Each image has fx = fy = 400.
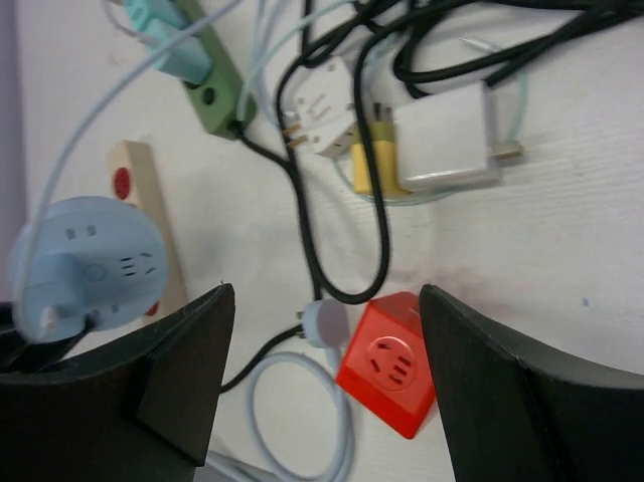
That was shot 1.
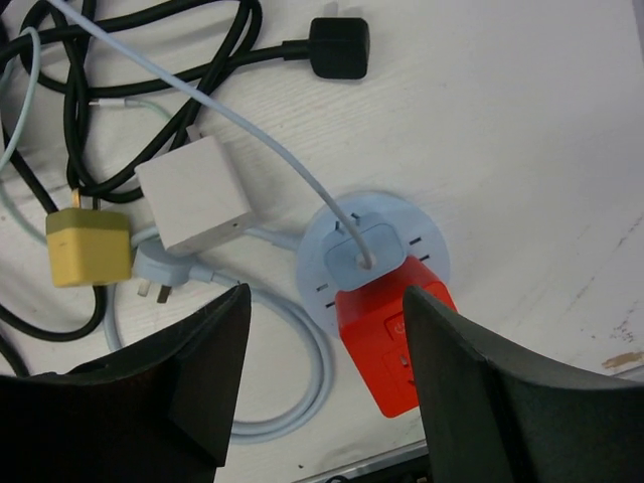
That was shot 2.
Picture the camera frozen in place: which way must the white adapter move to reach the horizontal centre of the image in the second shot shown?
right

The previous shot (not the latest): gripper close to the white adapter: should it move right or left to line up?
right

